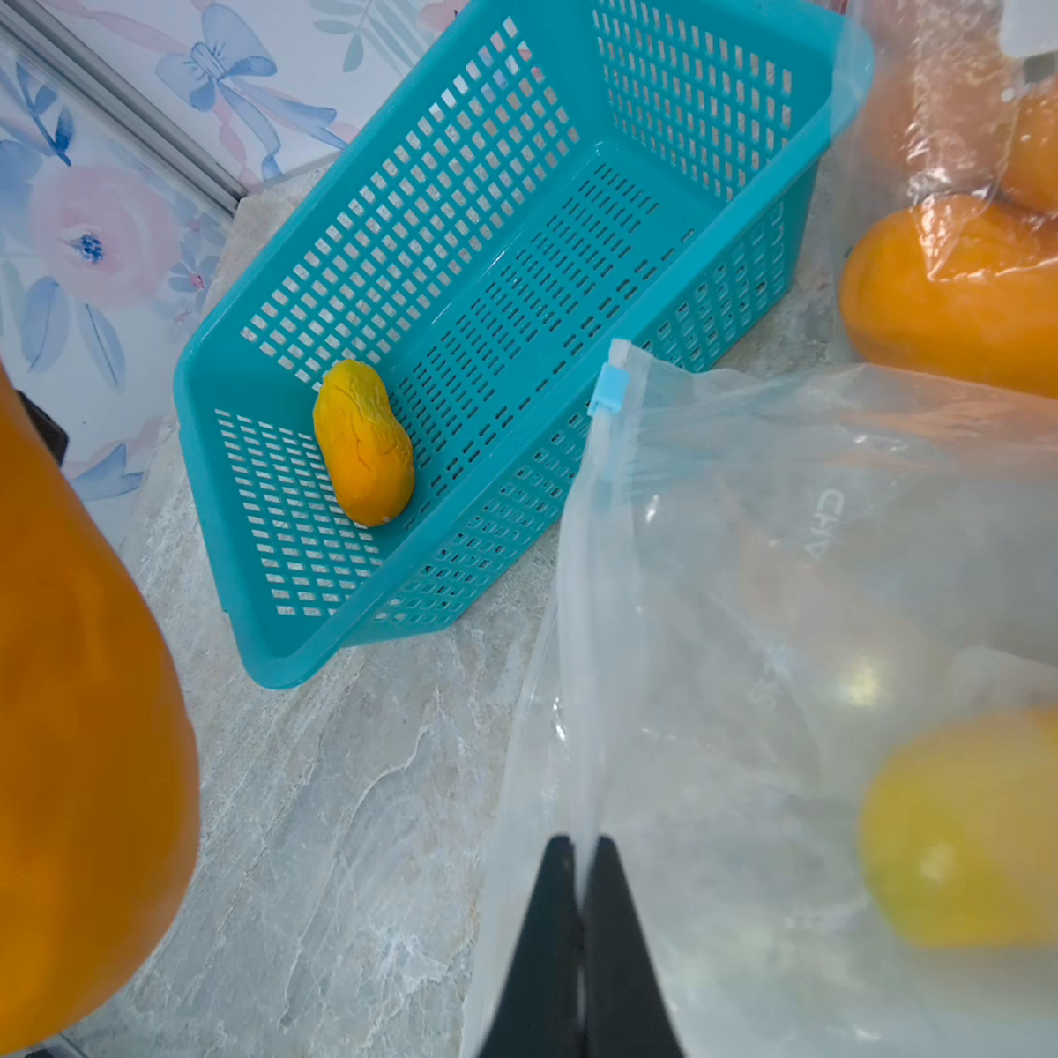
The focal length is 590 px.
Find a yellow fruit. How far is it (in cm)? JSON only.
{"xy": [359, 435], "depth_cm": 37.7}
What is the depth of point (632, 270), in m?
0.38
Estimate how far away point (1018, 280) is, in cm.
19.7
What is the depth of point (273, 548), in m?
0.32
